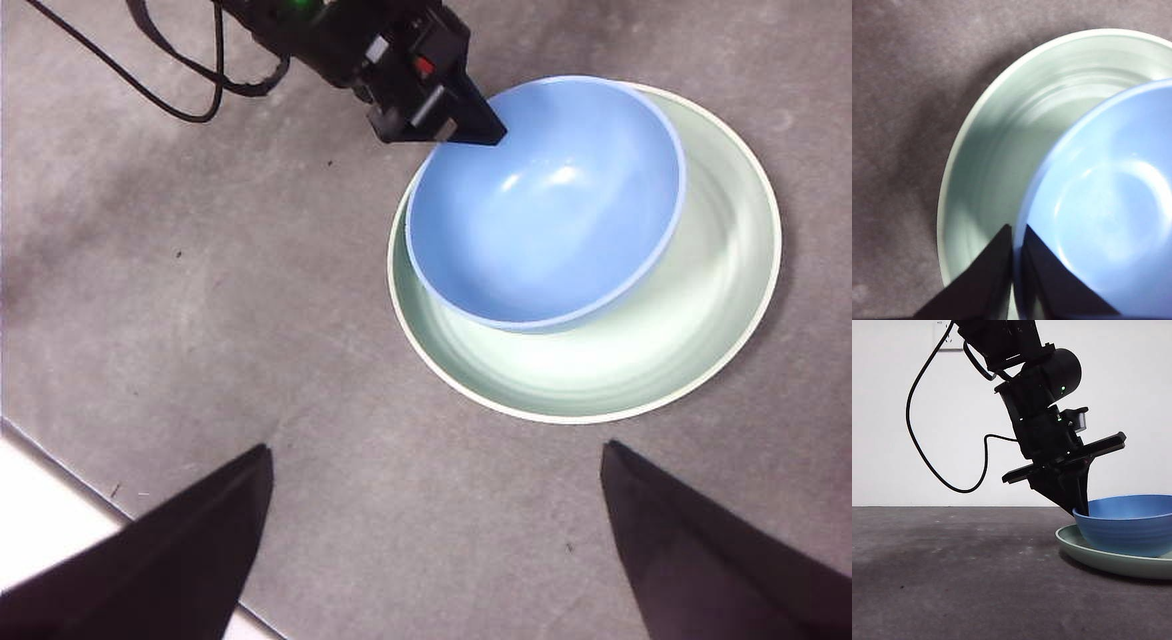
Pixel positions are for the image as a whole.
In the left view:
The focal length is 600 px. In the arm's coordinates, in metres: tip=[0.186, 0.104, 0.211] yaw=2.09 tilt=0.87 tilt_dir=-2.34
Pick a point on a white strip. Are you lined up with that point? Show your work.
White strip: at (40, 534)
Spot straight below the gripper: (559, 548)
Offset right in the image: about -0.308 m
Offset up in the image: about 0.010 m
Image right, in the arm's axes = (cos(yaw), sin(yaw)) = (cos(2.09), sin(2.09)) = (-0.496, 0.868)
Image up, in the arm's axes = (-sin(yaw), cos(yaw)) = (-0.868, -0.496)
Move = offset right * image right + offset up * image up = -0.308 * (-0.496, 0.868) + 0.010 * (-0.868, -0.496) = (0.144, -0.272) m
Goal = tip + move = (0.186, 0.104) + (0.144, -0.272) = (0.330, -0.168) m
Length of the move = sqrt(0.144^2 + (-0.272)^2) = 0.308 m
Lined up (within 0.02 m)? 0.308 >= 0.02, so no
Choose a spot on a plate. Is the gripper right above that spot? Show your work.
Plate: at (692, 307)
Spot straight below the gripper: (559, 548)
Offset right in the image: about 0.077 m
Offset up in the image: about 0.115 m
Image right, in the arm's axes = (cos(yaw), sin(yaw)) = (cos(2.09), sin(2.09)) = (-0.496, 0.868)
Image up, in the arm's axes = (-sin(yaw), cos(yaw)) = (-0.868, -0.496)
Move = offset right * image right + offset up * image up = 0.077 * (-0.496, 0.868) + 0.115 * (-0.868, -0.496) = (-0.138, 0.010) m
Goal = tip + move = (0.186, 0.104) + (-0.138, 0.010) = (0.048, 0.114) m
Length of the move = sqrt((-0.138)^2 + 0.010^2) = 0.138 m
Lined up (within 0.02 m)? 0.138 >= 0.02, so no
